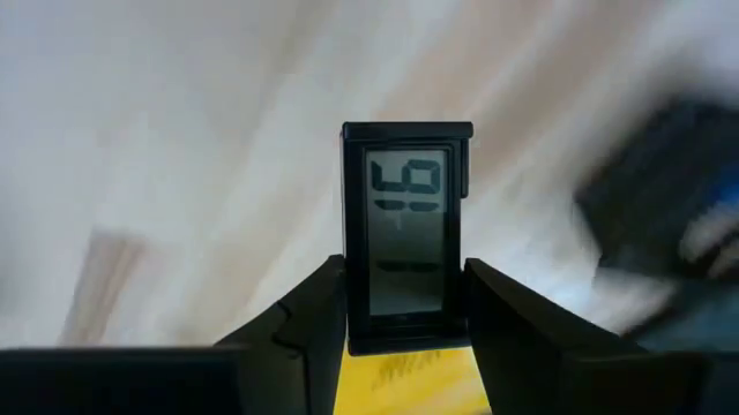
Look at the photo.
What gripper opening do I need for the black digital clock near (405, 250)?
Approx. 3.0cm
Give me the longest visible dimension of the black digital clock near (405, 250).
Approx. 5.9cm
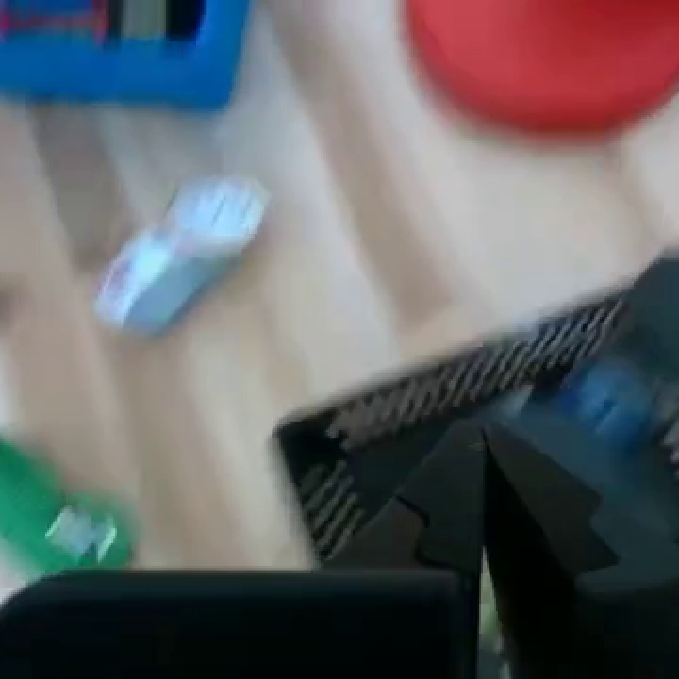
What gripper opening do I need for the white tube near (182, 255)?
Approx. 3.8cm
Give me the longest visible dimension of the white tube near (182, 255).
Approx. 8.6cm
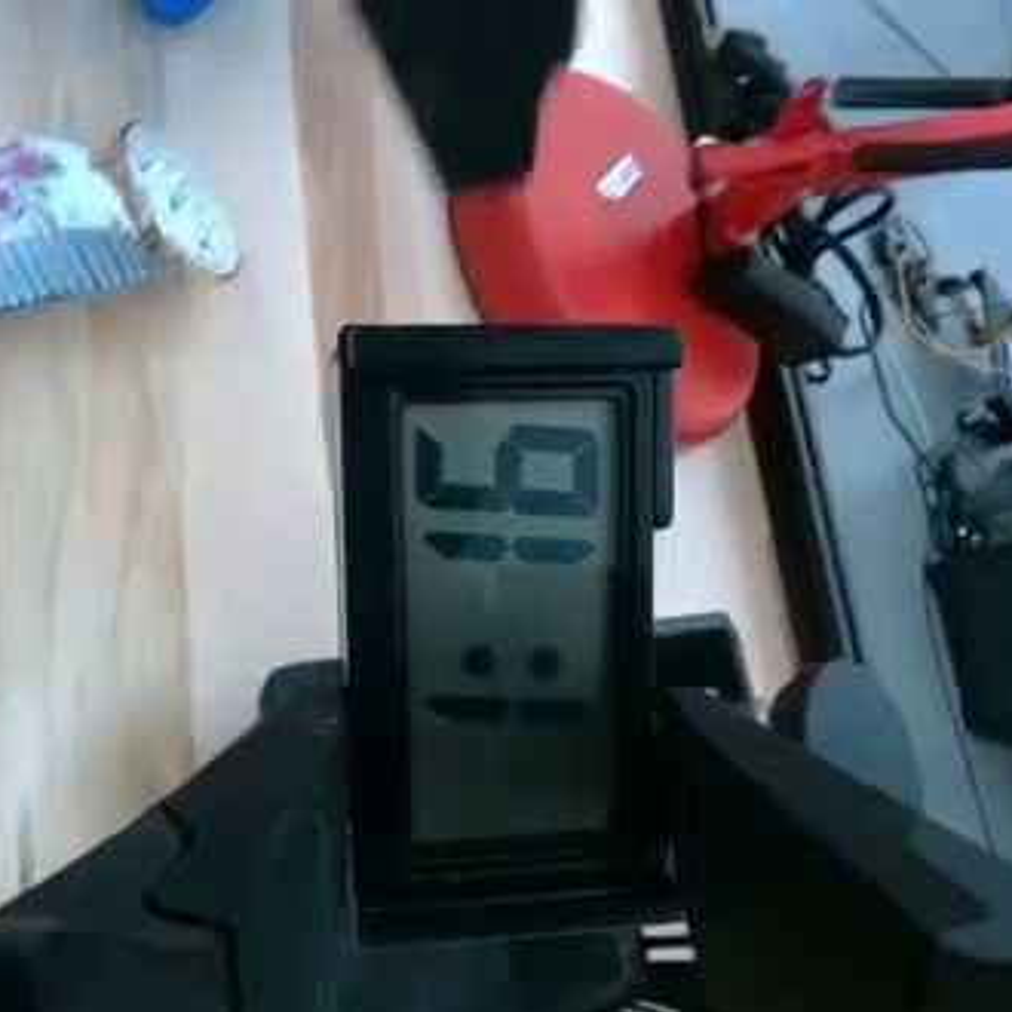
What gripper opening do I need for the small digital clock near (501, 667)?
Approx. 3.1cm
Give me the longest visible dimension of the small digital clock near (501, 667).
Approx. 6.0cm
